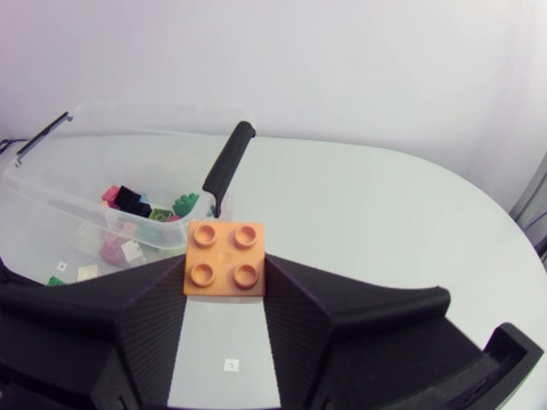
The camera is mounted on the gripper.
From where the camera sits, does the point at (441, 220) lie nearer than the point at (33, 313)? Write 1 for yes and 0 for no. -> 0
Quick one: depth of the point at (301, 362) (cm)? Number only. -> 5.8
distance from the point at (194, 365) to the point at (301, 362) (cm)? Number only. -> 25.3
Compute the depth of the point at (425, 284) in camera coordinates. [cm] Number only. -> 33.9
